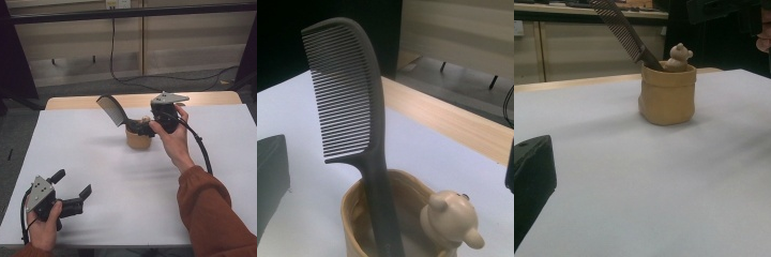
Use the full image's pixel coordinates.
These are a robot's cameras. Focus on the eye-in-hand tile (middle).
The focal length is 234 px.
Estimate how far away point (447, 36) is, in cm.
138.4
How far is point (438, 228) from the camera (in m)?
0.129
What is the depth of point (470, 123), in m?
0.361
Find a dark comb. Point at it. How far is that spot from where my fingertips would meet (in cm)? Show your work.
Where the fingertips would meet: pixel (393, 141), depth ≈ 11.2 cm
Dark comb: pixel (347, 101), depth ≈ 16.7 cm
Ahead = object depth - fingertip depth = 16.7 - 11.2 = 5.5 cm
Right of the fingertips ≈ -2.9 cm
Down from the fingertips ≈ -2.6 cm
Total distance = √(ahead² + right² + down²) = √(5.5² + (-2.9)² + (-2.6)²) = 6.7 cm
